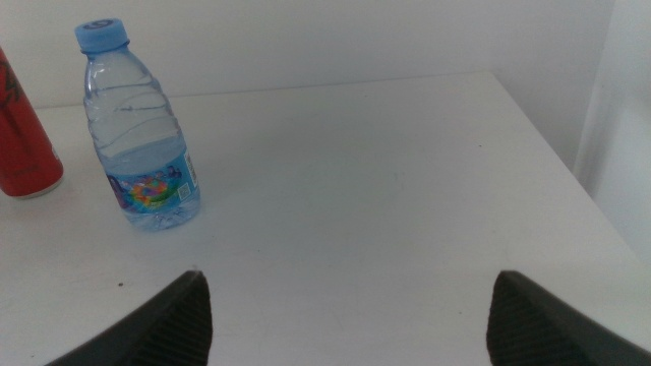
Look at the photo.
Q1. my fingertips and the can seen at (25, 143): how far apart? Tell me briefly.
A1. About 16 inches from the can seen at (25, 143).

